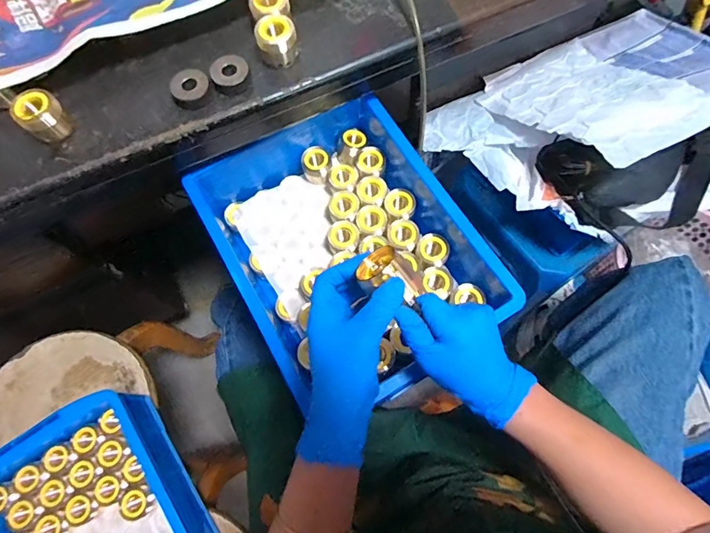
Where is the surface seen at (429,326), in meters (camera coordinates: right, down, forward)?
(0.062, 0.050, 0.347)

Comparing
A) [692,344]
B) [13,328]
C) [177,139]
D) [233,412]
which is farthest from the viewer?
[13,328]

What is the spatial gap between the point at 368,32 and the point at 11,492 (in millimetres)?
742

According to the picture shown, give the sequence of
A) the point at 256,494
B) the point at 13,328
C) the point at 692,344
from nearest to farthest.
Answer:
the point at 692,344, the point at 256,494, the point at 13,328

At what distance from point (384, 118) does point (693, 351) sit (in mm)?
451

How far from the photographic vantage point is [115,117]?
0.440 meters

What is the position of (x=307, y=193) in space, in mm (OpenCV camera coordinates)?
(-68, -104, 589)

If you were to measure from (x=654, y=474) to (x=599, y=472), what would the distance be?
48 mm

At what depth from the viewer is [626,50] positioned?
682 millimetres

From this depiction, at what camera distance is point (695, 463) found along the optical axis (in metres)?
0.979

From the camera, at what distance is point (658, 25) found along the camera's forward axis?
0.688 metres

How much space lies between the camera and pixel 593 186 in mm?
605

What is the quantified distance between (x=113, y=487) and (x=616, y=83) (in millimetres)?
898

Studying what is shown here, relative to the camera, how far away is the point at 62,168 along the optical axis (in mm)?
420

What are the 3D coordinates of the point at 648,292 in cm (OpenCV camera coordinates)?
(35.8, 3.1, 50.8)

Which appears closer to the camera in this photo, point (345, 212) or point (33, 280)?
point (345, 212)

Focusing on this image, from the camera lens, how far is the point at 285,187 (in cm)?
59.0

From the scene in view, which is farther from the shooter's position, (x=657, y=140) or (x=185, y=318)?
(x=185, y=318)

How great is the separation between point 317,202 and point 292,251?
82 mm

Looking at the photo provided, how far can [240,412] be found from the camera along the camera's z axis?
0.591 m

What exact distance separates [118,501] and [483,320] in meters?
0.537

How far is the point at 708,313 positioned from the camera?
0.487m
